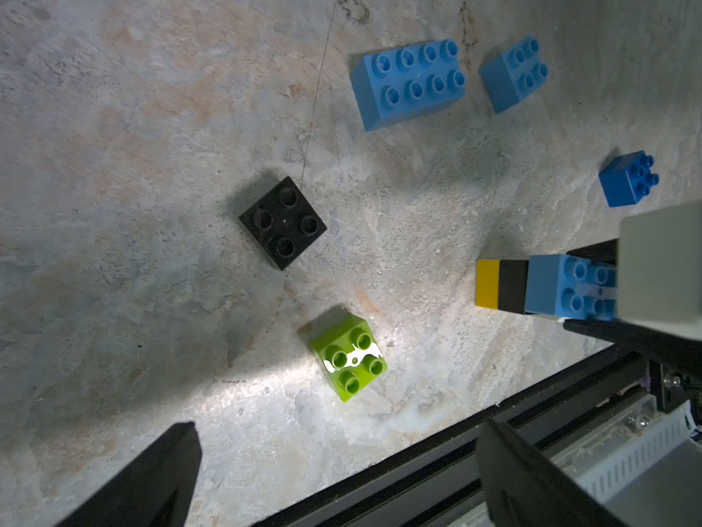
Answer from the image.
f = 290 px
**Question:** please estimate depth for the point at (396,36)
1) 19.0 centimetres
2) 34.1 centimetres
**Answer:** 1

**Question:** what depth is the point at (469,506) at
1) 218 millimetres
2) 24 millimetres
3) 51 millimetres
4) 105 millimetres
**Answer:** 1

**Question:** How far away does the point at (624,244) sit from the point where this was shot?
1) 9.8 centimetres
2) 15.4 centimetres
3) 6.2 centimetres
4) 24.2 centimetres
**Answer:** 1

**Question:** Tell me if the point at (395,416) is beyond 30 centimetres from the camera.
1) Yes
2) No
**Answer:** 2

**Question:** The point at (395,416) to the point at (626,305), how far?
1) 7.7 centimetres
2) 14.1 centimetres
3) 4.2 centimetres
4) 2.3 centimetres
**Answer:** 2

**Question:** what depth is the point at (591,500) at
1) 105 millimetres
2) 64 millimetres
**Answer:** 2

